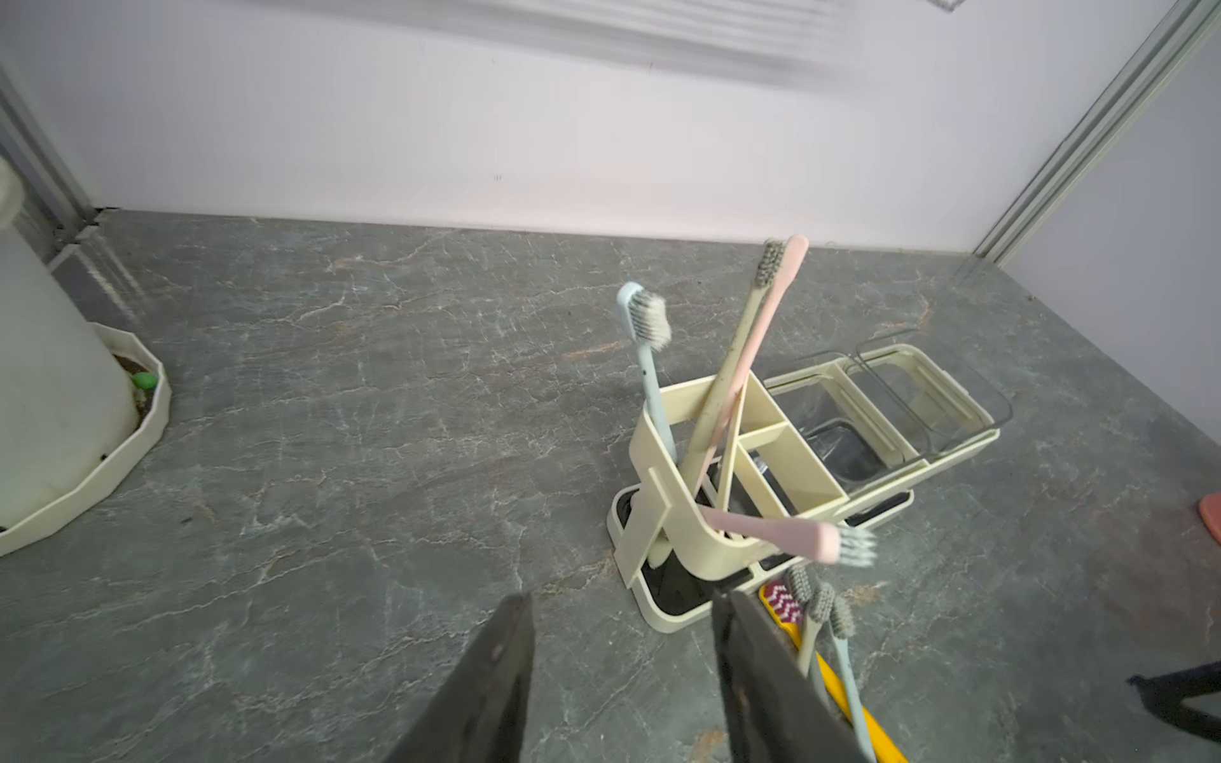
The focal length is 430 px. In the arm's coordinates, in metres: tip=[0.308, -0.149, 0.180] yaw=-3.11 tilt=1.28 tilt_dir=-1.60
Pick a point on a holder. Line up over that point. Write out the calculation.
Holder: pixel (666, 508)
Where the gripper would land: (553, 745)
Gap right in the picture: about 0.036 m
Gap up in the picture: about 0.068 m
Picture right, in the arm's axes = (cos(yaw), sin(yaw)) = (cos(-3.11), sin(-3.11)) = (-1.000, -0.032)
Picture up, in the arm's axes = (-sin(yaw), cos(yaw)) = (0.032, -1.000)
Move = gap right * picture right + gap up * picture up = 0.036 * (-1.000, -0.032) + 0.068 * (0.032, -1.000) = (-0.034, -0.069) m
New position = tip + move = (0.308, -0.149) + (-0.034, -0.069) = (0.274, -0.218) m
Length of the move = sqrt((-0.034)^2 + (-0.069)^2) = 0.077 m
Lined up before moving (within 0.02 m)? 0.077 >= 0.02, so no
